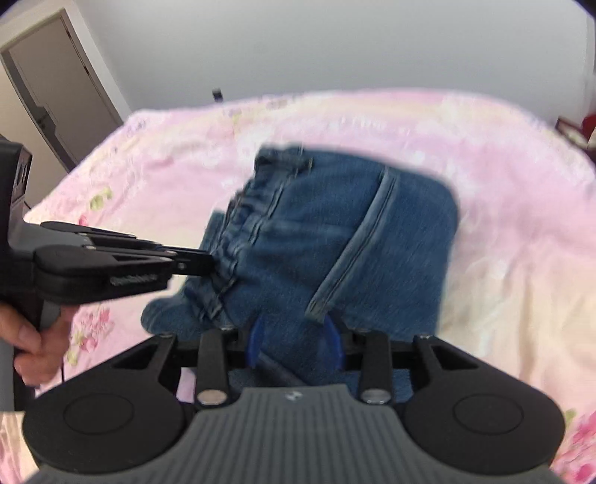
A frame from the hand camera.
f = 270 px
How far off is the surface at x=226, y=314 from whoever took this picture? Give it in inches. 8.0 in.
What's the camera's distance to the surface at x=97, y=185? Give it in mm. 615 mm.
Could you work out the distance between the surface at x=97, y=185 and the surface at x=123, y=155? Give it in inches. 4.6 in.
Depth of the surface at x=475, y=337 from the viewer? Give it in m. 0.197 m.
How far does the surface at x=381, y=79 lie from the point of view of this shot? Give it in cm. 132.9 cm.
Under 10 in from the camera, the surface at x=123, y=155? No.
